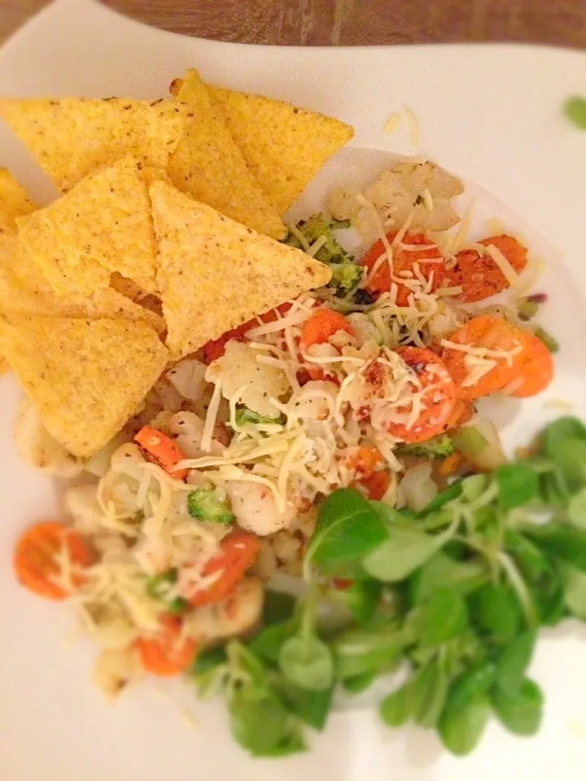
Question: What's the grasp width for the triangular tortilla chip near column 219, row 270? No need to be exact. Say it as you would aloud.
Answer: Fifty-three millimetres

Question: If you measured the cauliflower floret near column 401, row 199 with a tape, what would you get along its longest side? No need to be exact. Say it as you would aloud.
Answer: Forty-four millimetres

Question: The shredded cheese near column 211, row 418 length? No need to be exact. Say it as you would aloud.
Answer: Twenty-three millimetres

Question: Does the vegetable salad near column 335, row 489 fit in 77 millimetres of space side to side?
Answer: No

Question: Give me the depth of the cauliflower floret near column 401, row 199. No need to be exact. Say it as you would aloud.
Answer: Three hundred fifty-three millimetres

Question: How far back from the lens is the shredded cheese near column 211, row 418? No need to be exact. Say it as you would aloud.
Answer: Three hundred thirty-four millimetres

